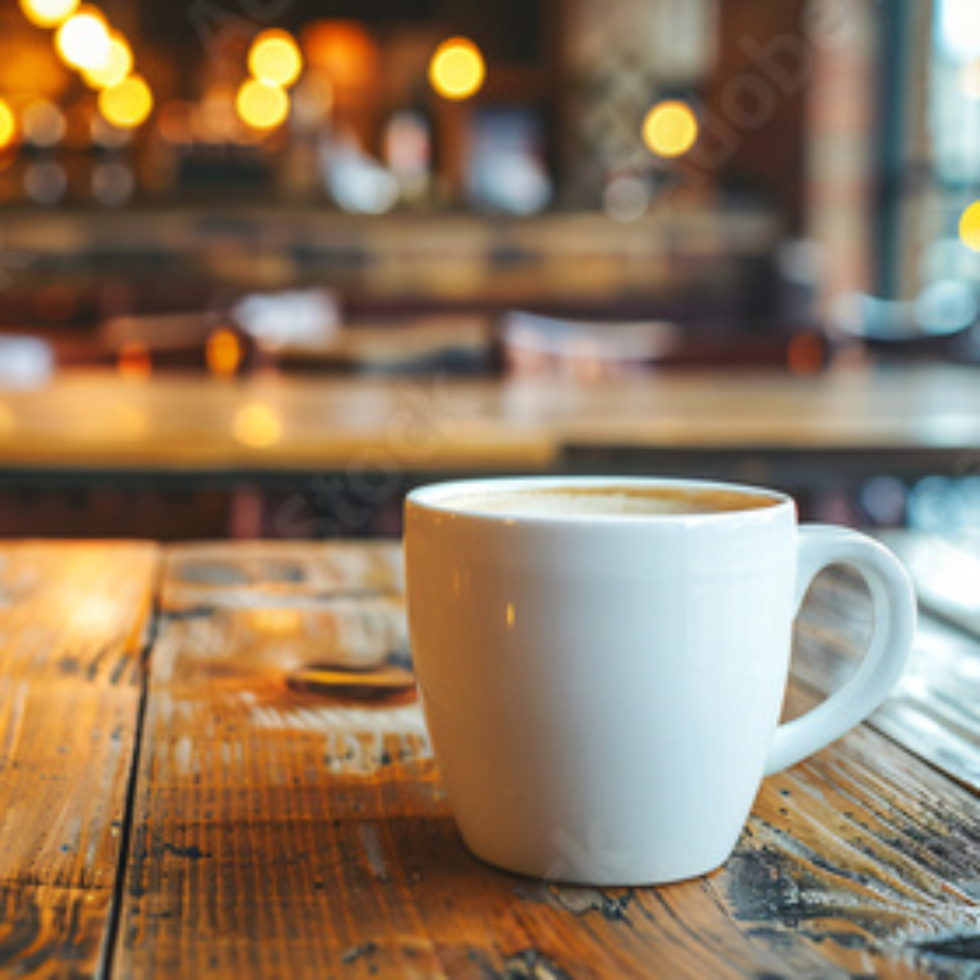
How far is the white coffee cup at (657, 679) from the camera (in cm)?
44.9
